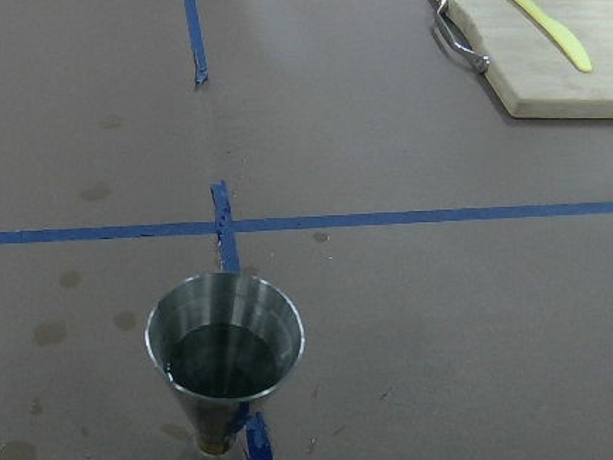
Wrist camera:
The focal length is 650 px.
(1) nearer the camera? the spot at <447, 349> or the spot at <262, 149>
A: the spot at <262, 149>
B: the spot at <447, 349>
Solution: B: the spot at <447, 349>
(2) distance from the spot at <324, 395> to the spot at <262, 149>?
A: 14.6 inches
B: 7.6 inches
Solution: B: 7.6 inches
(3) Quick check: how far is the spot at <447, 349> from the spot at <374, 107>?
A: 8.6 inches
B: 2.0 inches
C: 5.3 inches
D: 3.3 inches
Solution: A: 8.6 inches
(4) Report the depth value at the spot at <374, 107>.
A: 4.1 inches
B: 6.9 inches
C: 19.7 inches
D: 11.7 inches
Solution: C: 19.7 inches
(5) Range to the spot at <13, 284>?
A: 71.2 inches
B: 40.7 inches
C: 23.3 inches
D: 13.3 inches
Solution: D: 13.3 inches
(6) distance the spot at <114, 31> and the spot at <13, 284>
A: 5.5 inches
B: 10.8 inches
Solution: B: 10.8 inches
